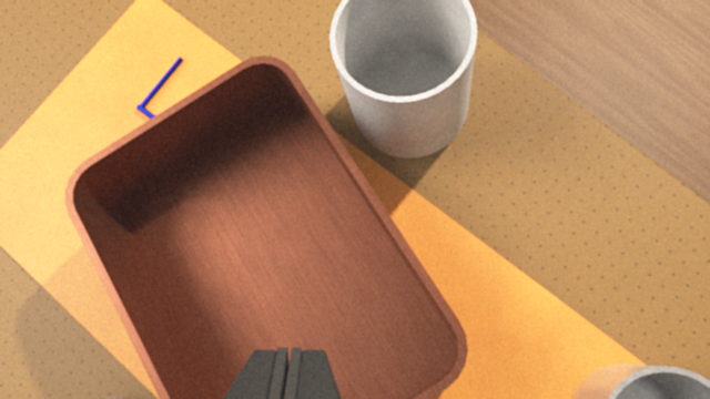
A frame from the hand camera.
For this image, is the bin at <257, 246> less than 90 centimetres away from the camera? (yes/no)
Yes.

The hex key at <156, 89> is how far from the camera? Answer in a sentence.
The depth is 51.4 centimetres.

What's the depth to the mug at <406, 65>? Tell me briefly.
Looks like 49.2 centimetres.

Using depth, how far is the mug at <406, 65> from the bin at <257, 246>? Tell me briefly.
Roughly 17.8 centimetres in a straight line.

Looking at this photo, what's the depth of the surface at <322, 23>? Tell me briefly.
Roughly 51.5 centimetres from the viewpoint.

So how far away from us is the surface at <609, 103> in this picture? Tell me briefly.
Approximately 109.5 centimetres.

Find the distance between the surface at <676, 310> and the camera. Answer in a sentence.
That's 43.0 centimetres.

